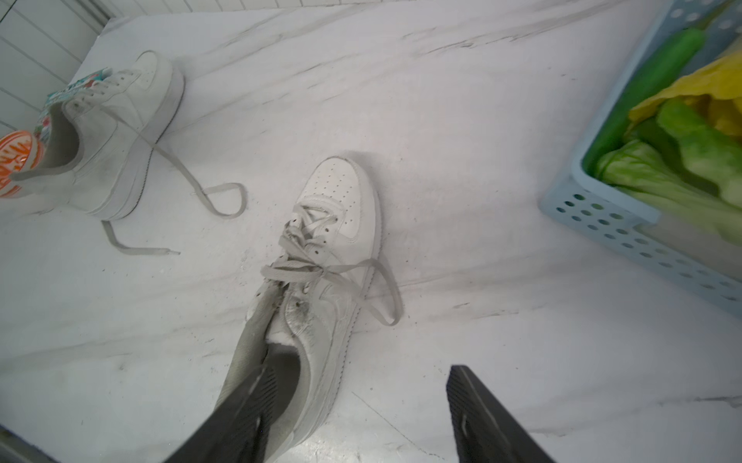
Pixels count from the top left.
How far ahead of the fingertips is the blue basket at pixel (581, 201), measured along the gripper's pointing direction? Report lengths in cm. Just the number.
15.6
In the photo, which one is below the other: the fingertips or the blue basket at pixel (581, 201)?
the fingertips
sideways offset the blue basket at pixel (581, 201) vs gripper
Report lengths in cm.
right 19.5
